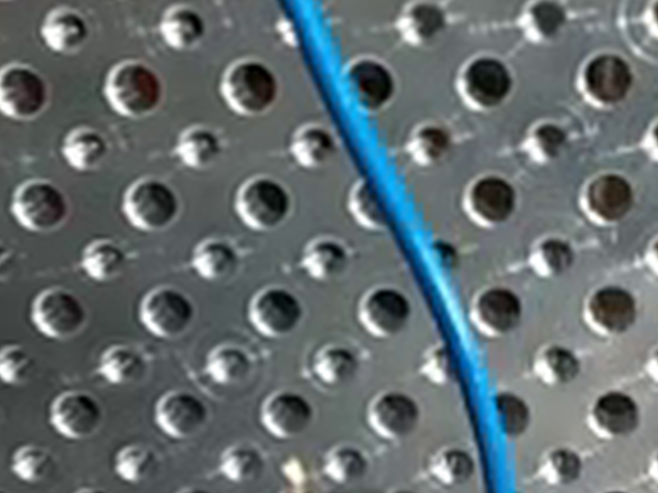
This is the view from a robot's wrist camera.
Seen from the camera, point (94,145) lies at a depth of 0.253m.
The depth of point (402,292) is 0.245m.
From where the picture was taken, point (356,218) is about 0.243m away.
